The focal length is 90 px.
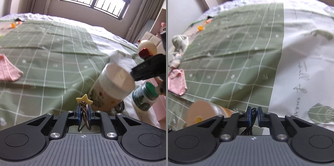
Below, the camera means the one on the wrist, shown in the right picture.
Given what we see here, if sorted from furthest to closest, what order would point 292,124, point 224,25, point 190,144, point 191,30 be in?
point 191,30 → point 224,25 → point 292,124 → point 190,144

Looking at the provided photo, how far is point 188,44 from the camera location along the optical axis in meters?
0.49

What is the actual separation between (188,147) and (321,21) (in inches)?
22.67

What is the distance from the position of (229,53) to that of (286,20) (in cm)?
29.7

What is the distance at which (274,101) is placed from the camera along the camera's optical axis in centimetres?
20.4

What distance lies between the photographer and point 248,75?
227mm

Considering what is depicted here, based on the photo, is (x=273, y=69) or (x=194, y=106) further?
(x=273, y=69)

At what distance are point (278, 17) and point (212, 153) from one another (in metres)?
0.51

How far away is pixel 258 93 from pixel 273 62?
0.09 m

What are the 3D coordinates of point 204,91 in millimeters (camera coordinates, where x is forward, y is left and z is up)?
(266, 143, -26)

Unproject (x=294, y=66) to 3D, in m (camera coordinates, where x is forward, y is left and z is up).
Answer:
(0.231, -0.115, 0.045)

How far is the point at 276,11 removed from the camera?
40.3 centimetres

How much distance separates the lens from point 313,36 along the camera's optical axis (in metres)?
0.24

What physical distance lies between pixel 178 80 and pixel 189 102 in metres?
0.15

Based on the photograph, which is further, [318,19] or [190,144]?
[318,19]

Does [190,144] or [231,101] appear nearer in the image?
[190,144]

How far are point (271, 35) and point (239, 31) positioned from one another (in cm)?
14.6

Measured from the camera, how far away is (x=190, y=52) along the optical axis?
42.2cm

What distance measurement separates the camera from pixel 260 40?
30.5 cm

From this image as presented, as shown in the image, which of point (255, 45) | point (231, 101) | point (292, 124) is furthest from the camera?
point (255, 45)

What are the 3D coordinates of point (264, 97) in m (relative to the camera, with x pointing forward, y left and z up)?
(0.215, -0.032, -0.033)

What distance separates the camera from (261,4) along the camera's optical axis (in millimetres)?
512

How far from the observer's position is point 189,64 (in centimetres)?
36.1
